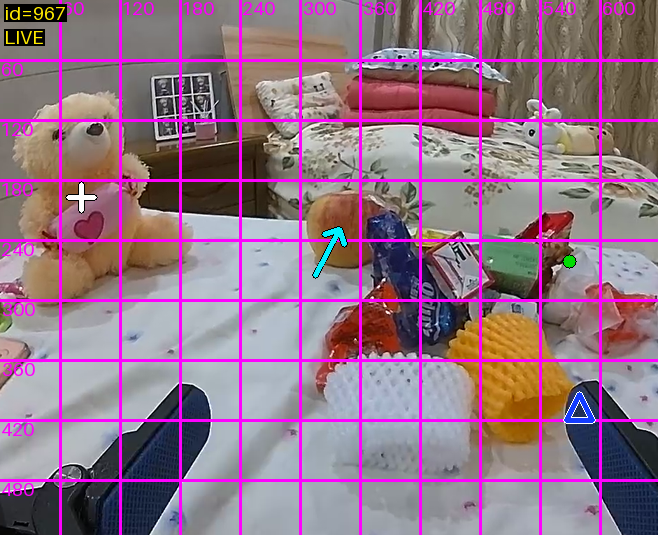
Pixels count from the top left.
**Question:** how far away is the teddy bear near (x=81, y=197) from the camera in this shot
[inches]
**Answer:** 14.8 inches

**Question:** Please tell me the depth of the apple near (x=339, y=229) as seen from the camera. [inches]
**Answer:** 16.7 inches

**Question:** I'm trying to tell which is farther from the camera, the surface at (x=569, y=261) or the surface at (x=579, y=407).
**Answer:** The surface at (x=569, y=261)

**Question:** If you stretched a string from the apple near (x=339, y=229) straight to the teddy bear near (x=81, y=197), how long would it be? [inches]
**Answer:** 10.4 inches

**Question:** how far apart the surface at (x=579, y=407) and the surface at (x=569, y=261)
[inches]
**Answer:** 10.8 inches

